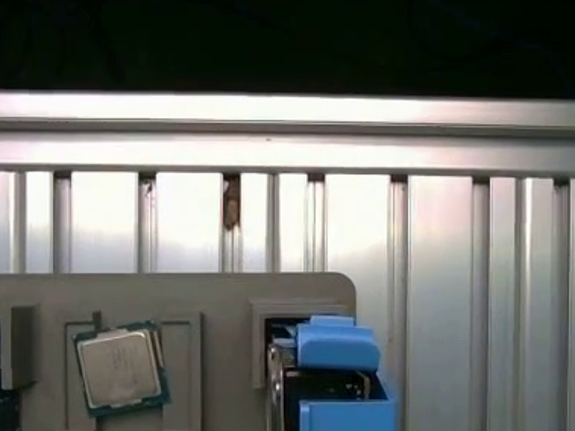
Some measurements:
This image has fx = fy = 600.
true width of the small square chip located at (122, 364) = 3.6 cm
the small square chip located at (122, 364) depth = 26.4 cm
